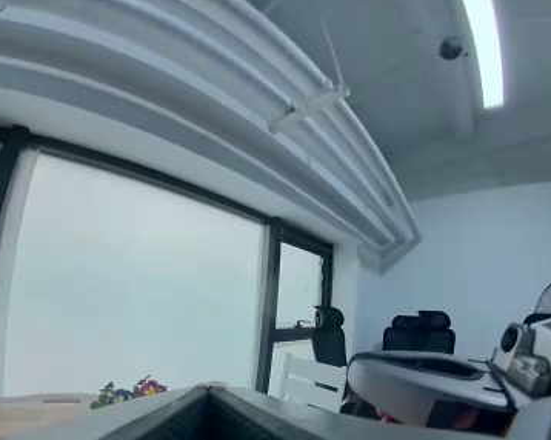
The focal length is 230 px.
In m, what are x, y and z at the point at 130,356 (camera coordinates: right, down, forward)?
(-0.691, 0.662, 0.848)

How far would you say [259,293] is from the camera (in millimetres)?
1626

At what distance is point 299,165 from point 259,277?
0.816 m

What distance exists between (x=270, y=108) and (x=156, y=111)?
0.509 m

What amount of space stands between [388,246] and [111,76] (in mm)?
3233

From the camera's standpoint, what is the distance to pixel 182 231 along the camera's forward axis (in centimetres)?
125.9

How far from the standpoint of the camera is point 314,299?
2174 millimetres

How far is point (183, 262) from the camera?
1.217m

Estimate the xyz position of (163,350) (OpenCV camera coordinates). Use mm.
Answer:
(-567, 686, 995)

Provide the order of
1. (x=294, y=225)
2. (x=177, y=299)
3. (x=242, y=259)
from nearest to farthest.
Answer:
(x=177, y=299), (x=242, y=259), (x=294, y=225)

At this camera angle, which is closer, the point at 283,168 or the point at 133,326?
the point at 133,326

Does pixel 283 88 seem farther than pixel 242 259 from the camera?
No

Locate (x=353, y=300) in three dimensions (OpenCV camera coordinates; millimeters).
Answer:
(743, 709, 2117)

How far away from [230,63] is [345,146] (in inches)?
31.73

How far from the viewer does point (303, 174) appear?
1.696 metres

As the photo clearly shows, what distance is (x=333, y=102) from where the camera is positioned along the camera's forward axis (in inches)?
40.13

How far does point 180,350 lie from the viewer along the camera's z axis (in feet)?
3.514

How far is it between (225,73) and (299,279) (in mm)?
1617

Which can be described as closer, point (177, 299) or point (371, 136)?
point (177, 299)

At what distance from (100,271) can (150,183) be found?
54.7 cm

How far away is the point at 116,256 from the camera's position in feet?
3.059

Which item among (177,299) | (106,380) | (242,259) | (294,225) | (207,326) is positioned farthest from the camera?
(294,225)

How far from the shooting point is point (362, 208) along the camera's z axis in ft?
7.118
